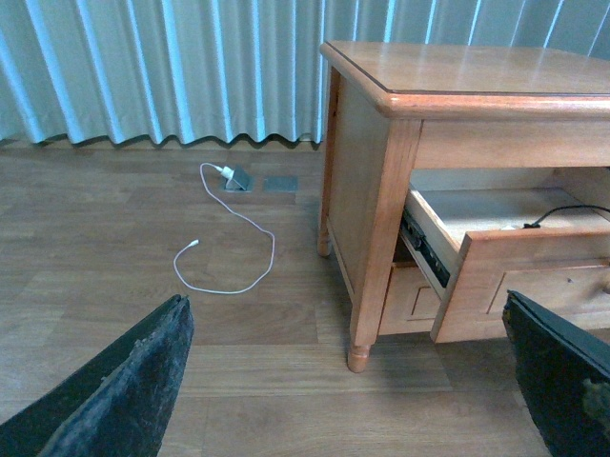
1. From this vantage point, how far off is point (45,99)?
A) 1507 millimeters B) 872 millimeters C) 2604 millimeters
A
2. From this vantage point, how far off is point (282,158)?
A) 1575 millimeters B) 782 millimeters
A
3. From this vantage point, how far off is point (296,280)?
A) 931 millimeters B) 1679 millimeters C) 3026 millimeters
A
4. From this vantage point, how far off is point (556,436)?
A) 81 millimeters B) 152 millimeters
A
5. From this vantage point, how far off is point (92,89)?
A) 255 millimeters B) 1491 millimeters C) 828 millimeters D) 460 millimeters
B
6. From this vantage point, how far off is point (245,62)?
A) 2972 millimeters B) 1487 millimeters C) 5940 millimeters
B
